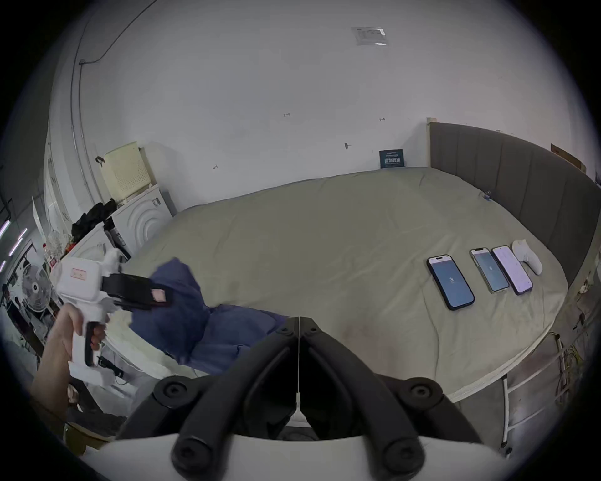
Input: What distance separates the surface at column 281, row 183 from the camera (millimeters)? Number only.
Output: 1224
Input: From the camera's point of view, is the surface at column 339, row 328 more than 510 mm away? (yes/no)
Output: no
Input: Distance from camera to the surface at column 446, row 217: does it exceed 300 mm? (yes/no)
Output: yes
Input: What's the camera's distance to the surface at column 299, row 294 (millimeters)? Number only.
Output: 378
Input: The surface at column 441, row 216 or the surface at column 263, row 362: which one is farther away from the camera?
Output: surface at column 441, row 216
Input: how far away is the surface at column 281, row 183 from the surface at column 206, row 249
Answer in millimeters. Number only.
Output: 769
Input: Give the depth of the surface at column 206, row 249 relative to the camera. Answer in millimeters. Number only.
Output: 643
